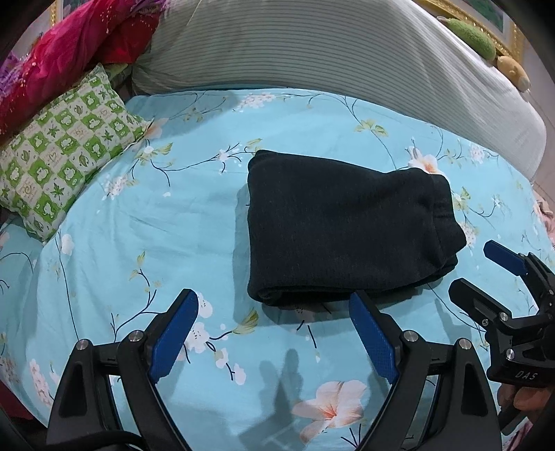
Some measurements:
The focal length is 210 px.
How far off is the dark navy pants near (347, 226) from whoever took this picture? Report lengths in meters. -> About 0.184 meters
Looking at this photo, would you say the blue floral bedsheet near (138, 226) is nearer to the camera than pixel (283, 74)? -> Yes
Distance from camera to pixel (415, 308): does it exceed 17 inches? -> No
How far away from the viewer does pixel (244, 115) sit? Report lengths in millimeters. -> About 365 millimeters
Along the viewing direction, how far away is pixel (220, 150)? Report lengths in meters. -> About 0.321 meters
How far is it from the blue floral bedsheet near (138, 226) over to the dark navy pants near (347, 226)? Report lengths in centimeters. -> About 25.0 centimeters
